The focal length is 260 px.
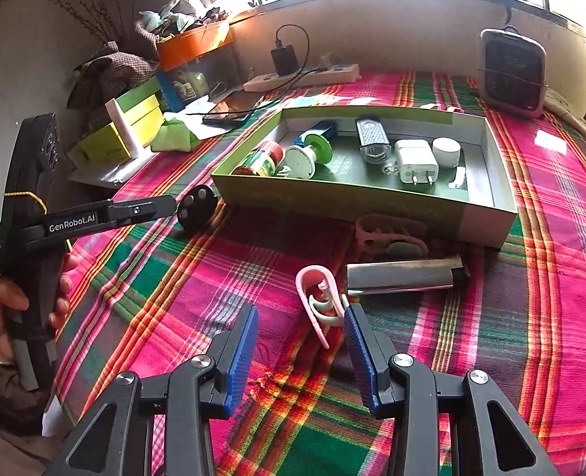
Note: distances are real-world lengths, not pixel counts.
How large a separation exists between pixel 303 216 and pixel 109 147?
581mm

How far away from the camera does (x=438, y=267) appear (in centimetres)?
13.9

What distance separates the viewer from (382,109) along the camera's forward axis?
24.6 centimetres

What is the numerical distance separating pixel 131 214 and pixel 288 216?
0.125 meters

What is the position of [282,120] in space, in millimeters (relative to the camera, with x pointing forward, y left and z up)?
(305, 13, 147)

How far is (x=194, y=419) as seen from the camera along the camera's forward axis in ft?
0.169

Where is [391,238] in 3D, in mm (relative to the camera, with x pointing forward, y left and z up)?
(155, -61, 0)

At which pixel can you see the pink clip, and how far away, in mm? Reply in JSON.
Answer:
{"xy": [316, 300], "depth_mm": 143}

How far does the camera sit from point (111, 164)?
1.724 ft

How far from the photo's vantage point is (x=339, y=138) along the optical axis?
279mm

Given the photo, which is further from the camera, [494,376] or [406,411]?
[494,376]

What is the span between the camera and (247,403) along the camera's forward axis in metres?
0.122

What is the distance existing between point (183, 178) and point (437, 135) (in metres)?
0.313

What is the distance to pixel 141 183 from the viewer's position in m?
0.361

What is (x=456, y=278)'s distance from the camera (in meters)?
0.131

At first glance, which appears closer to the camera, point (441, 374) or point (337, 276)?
point (441, 374)

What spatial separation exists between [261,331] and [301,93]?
0.442m

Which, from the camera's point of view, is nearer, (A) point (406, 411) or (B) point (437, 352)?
(A) point (406, 411)
